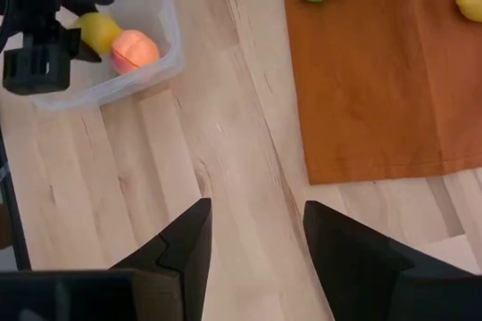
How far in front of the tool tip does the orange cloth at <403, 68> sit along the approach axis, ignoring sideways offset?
197 millimeters
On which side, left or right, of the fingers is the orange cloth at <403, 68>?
right
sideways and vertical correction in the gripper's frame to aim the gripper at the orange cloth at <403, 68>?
right by 161 millimeters / up by 45 millimeters
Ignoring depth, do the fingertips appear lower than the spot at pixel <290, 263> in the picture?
no
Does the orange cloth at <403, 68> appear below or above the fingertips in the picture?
above
